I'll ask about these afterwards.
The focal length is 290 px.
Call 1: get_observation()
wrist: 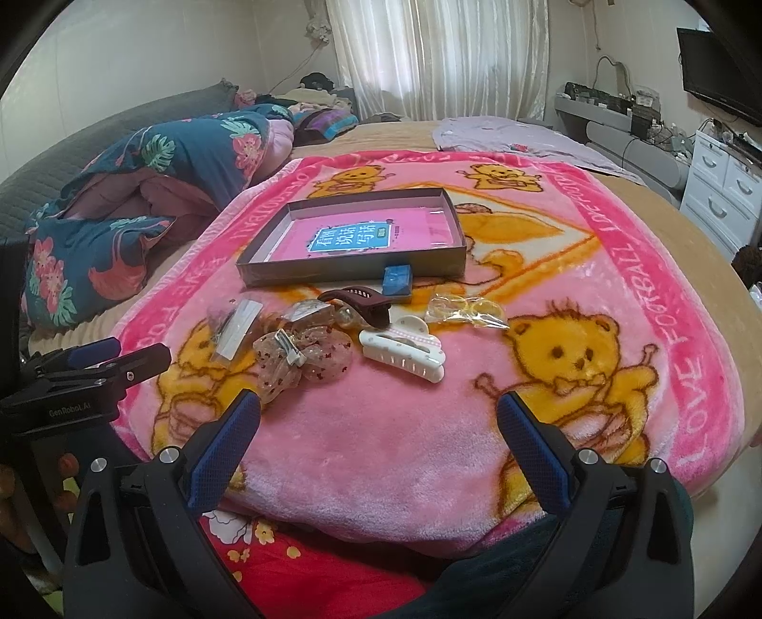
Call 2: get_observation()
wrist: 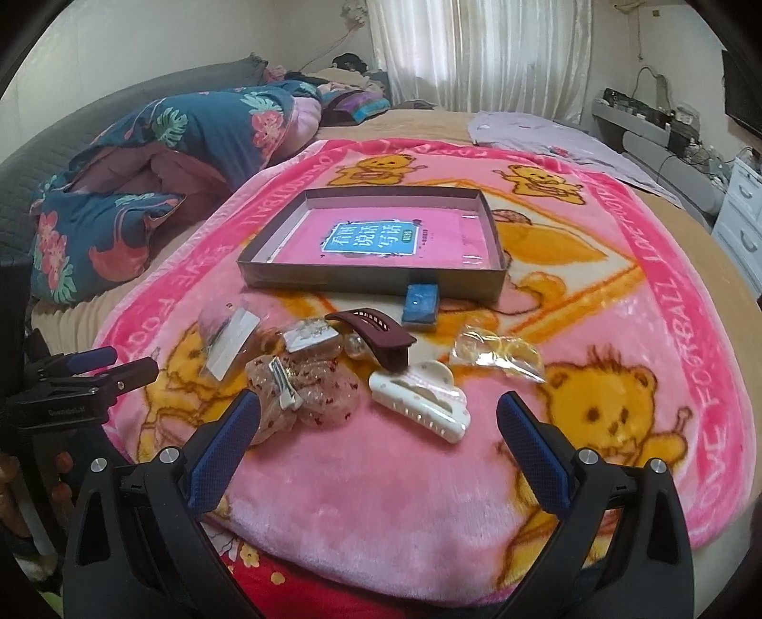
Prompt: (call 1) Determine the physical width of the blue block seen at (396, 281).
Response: 3.2 cm

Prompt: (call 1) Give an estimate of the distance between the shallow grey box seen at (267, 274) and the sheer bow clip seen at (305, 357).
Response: 18.0 cm

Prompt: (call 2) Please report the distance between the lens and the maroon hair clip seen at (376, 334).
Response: 20.6 cm

